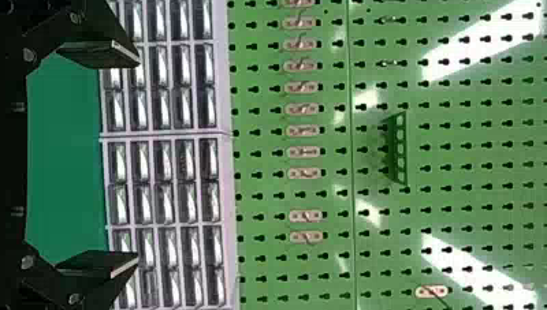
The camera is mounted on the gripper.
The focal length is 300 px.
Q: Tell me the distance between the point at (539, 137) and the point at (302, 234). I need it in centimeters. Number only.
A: 60.2
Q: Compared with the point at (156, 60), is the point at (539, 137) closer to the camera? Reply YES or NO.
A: NO
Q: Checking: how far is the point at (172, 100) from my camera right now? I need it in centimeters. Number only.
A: 53.0
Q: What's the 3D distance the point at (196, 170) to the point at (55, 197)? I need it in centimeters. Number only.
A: 21.1
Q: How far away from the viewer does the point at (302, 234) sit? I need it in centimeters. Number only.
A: 69.0
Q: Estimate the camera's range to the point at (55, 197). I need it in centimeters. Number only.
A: 41.6
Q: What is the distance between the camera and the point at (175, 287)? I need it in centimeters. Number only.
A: 54.5
